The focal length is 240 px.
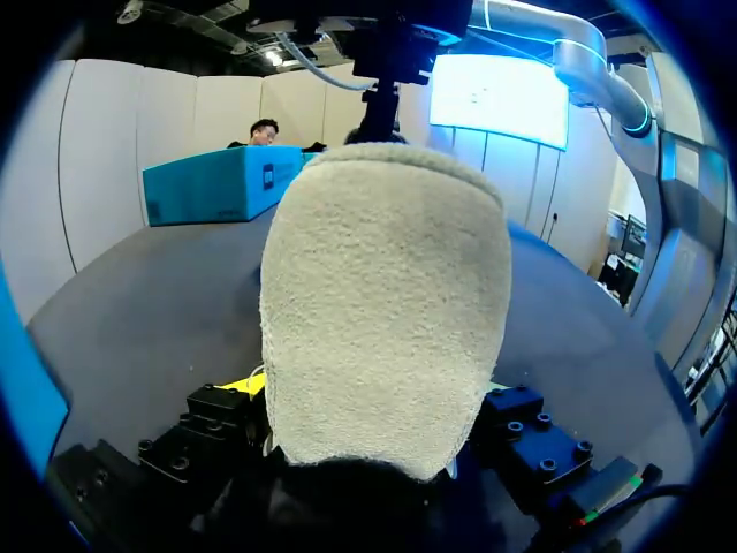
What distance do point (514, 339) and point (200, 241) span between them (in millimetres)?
429

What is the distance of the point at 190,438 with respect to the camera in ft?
0.146

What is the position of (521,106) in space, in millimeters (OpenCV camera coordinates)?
(1036, -1176, 1062)

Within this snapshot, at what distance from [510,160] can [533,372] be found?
2.279 meters

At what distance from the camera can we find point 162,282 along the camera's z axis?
0.209 metres

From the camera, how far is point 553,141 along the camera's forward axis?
1032 millimetres

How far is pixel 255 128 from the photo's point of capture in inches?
57.28

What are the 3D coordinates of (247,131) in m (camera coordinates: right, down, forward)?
(-1.329, -1.667, 2.094)

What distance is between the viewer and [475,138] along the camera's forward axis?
175.3 centimetres

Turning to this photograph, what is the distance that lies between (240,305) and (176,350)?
0.236 ft

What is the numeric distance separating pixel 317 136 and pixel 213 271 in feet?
8.055

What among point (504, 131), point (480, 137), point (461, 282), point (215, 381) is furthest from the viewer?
point (480, 137)

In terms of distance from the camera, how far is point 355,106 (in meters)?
1.932

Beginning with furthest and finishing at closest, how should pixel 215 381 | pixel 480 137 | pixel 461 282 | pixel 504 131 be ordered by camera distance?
pixel 480 137 → pixel 504 131 → pixel 215 381 → pixel 461 282

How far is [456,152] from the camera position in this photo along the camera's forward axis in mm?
1827

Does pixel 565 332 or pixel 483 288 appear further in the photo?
pixel 565 332

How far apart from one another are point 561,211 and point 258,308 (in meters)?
2.703

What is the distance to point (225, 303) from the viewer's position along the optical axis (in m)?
0.194

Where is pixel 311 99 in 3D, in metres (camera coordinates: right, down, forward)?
(-0.574, -1.899, 1.972)

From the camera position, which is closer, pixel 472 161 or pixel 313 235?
pixel 313 235

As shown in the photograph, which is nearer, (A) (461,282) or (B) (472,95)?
(A) (461,282)

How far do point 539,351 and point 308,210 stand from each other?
211 mm

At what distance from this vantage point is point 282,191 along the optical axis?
553mm
